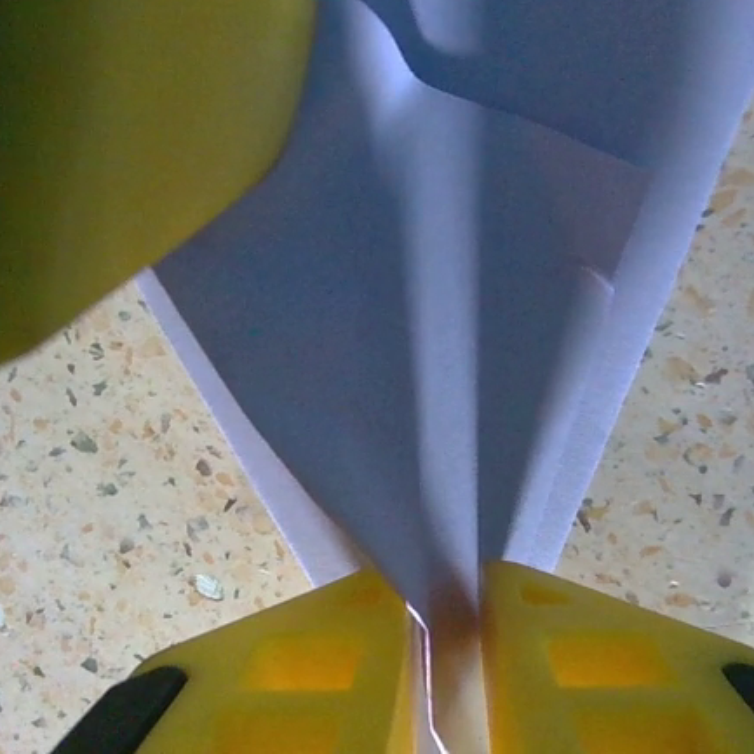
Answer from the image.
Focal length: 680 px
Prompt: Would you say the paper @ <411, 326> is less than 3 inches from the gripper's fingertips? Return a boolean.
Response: true

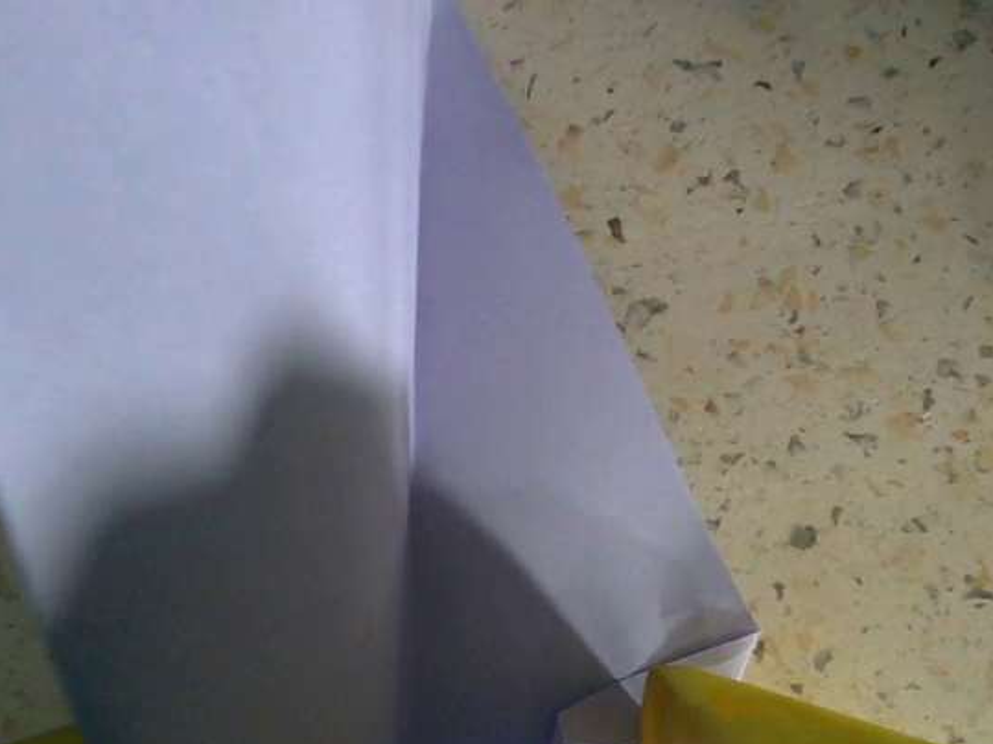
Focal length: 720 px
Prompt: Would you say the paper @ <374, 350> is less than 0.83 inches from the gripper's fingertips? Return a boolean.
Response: false

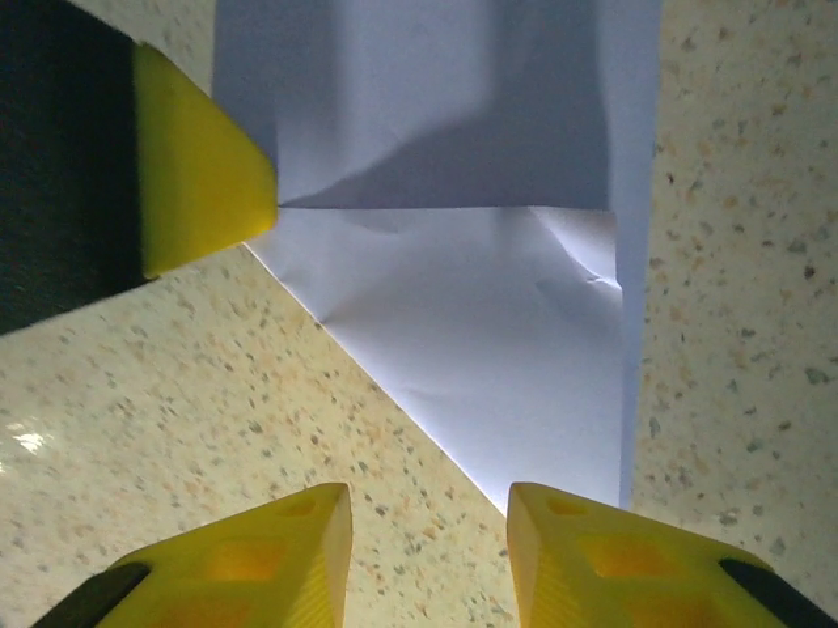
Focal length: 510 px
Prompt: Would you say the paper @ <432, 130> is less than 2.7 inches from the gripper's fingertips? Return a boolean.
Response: false

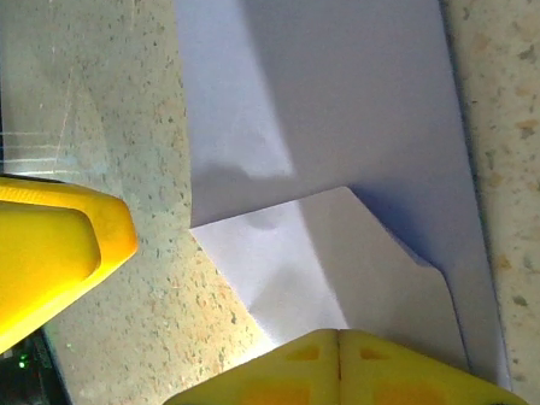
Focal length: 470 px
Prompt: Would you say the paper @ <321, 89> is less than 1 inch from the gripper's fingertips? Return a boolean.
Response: false

